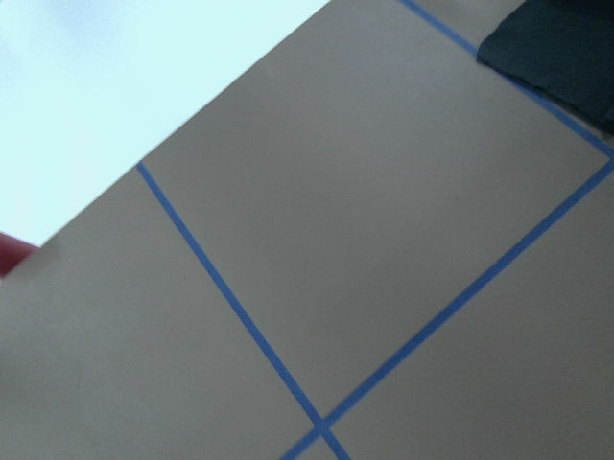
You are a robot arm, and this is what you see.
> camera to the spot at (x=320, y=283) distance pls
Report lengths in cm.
48.6
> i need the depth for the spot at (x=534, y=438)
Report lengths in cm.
39.3
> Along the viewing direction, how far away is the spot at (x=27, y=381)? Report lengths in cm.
53.3
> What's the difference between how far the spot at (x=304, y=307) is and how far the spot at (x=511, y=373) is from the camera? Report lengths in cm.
6.8
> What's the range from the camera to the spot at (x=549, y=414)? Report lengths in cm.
39.6
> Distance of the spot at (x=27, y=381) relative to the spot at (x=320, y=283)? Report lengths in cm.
37.5
